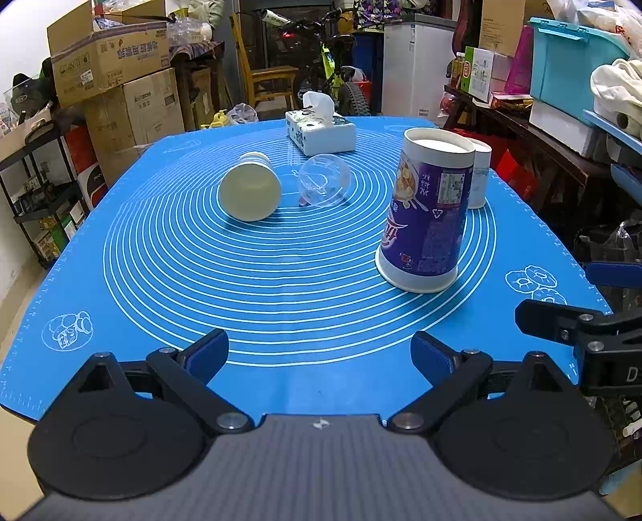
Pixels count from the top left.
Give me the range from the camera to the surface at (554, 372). Approx. 2.8 inches.
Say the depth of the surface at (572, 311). Approx. 3.9 inches.
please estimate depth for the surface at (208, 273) Approx. 10.6 inches.
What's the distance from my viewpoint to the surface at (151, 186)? Approx. 16.8 inches.
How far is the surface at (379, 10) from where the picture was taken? Approx. 58.6 inches.
